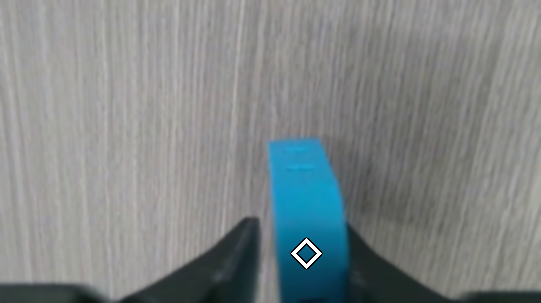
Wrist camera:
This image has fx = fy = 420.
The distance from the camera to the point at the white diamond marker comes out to 9.5 cm.
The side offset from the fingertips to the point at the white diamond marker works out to 0.4 cm right.
